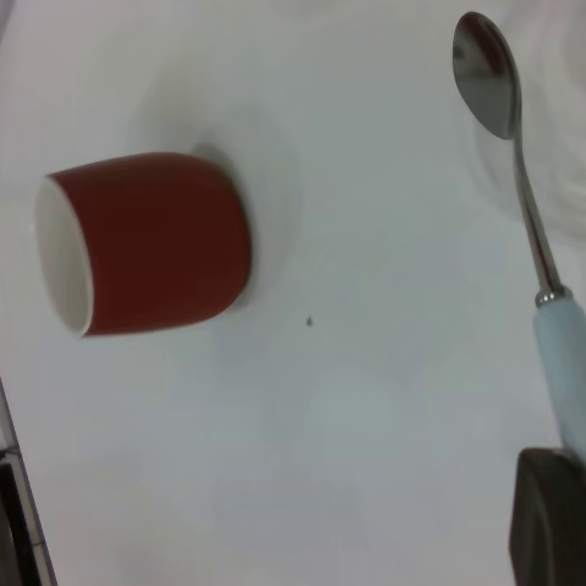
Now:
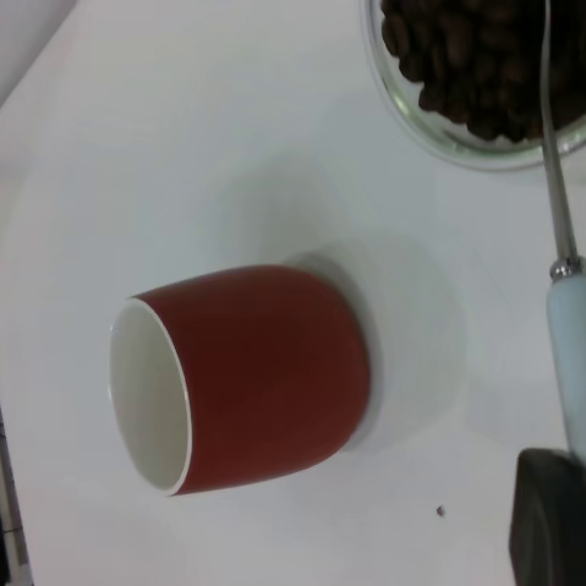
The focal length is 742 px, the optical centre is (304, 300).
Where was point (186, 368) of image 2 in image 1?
[82, 214]
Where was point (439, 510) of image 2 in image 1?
[309, 321]
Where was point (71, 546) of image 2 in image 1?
[76, 507]
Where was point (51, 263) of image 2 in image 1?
[28, 246]
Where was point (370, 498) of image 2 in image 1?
[268, 336]
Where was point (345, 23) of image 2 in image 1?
out of view
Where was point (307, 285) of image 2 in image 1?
[192, 163]
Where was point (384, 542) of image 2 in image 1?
[283, 369]
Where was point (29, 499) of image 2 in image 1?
[40, 481]
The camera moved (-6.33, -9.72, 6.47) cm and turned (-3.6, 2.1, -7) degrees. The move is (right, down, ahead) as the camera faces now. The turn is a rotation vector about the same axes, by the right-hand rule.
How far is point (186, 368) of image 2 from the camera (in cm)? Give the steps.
In image 1: (82, 214)
Lens distortion: small
Without the rotation = (82, 214) rotated by (3.6, -2.1, 7) degrees = (65, 136)
Parallax in y = 136 − 368 = -232 px
Pixels from centre = 136 − 300 = -164 px
Depth = (focal length × move down − pixels from centre × move ahead) ÷ parallax = (742 × (-9.72) − (-164) × 6.47) ÷ (-232) = (-7212.24 − (-1061.08)) ÷ (-232) = -6151.16 ÷ (-232) = 26.5 cm
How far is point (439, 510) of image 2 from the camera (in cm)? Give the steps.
In image 1: (309, 321)
Lens distortion: small
Without the rotation = (309, 321) rotated by (3.6, -2.1, 7) degrees = (282, 273)
Parallax in y = 273 − 510 = -237 px
Pixels from centre = 273 − 300 = -27 px
Depth = (focal length × move down − pixels from centre × move ahead) ÷ parallax = (742 × (-9.72) − (-27) × 6.47) ÷ (-237) = (-7212.24 − (-174.69)) ÷ (-237) = -7037.55 ÷ (-237) = 29.7 cm
